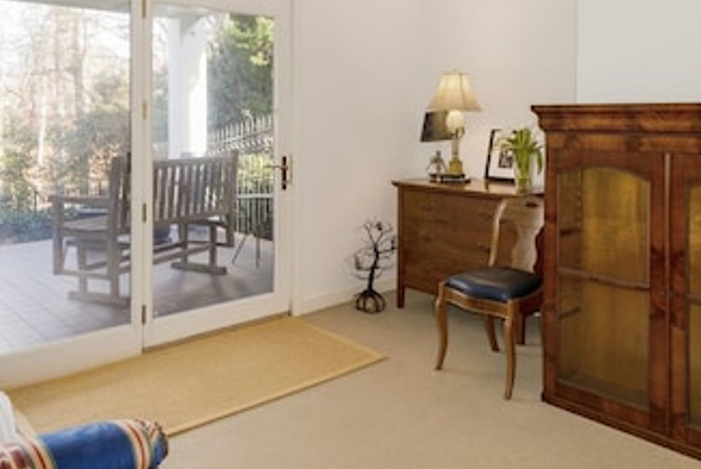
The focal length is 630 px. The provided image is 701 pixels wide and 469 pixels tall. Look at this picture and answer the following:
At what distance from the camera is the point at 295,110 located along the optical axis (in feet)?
13.7

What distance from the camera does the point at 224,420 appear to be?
2976 millimetres

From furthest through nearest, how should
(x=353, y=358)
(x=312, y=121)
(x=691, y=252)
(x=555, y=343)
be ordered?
(x=312, y=121) → (x=353, y=358) → (x=555, y=343) → (x=691, y=252)

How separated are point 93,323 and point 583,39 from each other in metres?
2.99

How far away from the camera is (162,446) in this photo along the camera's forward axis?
119 cm

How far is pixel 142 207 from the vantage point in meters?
3.68

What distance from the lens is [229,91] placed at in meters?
3.91

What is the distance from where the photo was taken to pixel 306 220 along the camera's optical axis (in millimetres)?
4360

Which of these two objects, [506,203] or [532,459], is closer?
[532,459]

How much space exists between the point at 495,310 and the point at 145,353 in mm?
1979

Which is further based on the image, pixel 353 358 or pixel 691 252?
pixel 353 358

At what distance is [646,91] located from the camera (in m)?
2.82

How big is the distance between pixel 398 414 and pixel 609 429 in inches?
35.8

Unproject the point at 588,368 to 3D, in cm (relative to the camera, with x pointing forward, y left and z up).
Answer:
(288, -108, -60)

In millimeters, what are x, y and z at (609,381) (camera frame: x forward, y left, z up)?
(2811, -1151, -640)

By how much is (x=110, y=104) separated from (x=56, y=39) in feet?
1.35

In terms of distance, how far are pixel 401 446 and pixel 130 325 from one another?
5.88 feet

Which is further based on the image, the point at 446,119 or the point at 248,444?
the point at 446,119

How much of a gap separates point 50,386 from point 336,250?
1.90m

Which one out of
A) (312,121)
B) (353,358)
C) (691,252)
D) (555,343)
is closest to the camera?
(691,252)

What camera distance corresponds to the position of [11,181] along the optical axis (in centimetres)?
330

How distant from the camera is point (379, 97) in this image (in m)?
4.59

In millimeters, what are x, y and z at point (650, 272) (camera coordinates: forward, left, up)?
(2537, -1234, -151)
